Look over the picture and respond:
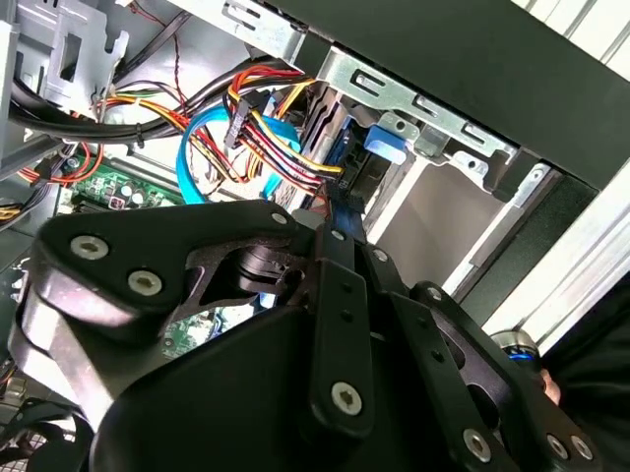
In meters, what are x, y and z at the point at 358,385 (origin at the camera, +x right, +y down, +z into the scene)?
(0.008, 0.026, 0.067)

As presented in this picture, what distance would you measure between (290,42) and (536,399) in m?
0.125

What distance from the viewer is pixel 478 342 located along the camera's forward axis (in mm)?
106

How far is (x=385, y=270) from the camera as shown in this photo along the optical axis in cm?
12.1

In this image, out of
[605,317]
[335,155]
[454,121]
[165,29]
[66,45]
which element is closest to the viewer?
[454,121]

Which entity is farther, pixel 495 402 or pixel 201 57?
pixel 201 57

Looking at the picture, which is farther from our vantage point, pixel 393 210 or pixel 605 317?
pixel 605 317

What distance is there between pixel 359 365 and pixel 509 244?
12.1cm

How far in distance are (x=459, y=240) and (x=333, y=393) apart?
173 millimetres

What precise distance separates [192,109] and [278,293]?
170 millimetres

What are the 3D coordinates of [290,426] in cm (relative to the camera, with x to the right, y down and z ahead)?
(-0.4, 3.1, 6.3)

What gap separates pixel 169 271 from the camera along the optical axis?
0.073 metres

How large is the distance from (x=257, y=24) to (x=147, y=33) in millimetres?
185

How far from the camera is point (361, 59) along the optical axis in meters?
0.131

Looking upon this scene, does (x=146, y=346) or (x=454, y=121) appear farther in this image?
(x=454, y=121)

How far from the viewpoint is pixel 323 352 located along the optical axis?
70mm

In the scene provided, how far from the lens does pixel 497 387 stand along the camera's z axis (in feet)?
0.316

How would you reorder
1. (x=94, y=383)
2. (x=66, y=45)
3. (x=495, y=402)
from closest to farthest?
(x=94, y=383) < (x=495, y=402) < (x=66, y=45)

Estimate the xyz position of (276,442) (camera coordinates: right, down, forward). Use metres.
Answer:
(-0.006, 0.032, 0.060)

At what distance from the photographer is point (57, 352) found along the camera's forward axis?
0.068m

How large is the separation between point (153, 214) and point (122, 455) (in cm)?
5.0

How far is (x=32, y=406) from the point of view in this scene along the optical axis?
0.338 m

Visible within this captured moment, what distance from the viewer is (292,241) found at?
4.60 inches
